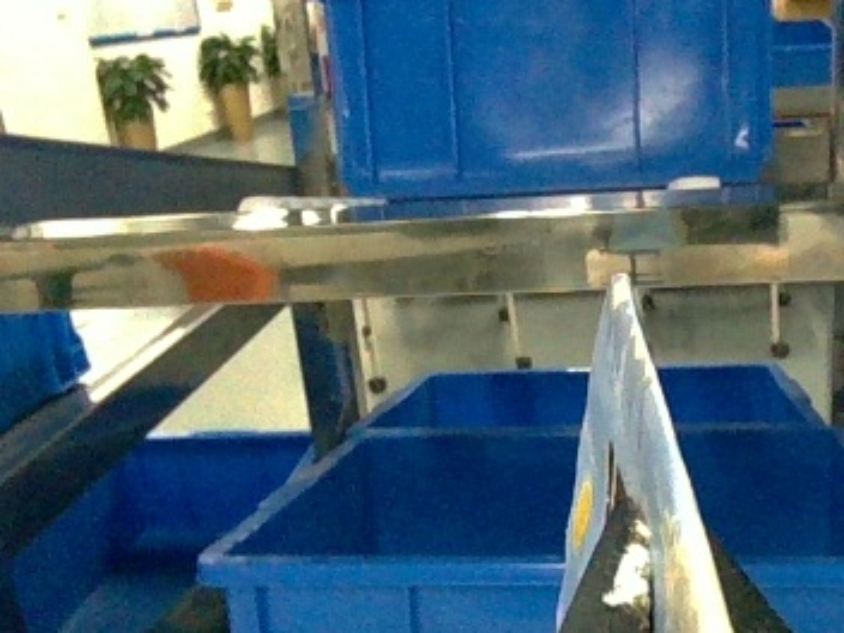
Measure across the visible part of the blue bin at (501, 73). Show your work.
Actual size: about 32.2 cm
Endpoints: (337, 83), (768, 58)
Size in the image = sqrt((768 - 337)^2 + (83 - 58)^2) = 432 px
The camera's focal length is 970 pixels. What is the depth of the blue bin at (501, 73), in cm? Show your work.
Distance = focal length * actual size / size in the image = 970 * 32.2 / 432 = 72.3 cm
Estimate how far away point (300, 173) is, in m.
1.08
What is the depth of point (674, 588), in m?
0.08
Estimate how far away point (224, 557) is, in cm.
61.9
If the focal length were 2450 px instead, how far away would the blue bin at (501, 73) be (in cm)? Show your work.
Distance = focal length * actual size / size in the image = 2450 * 32.2 / 432 = 182.6 cm
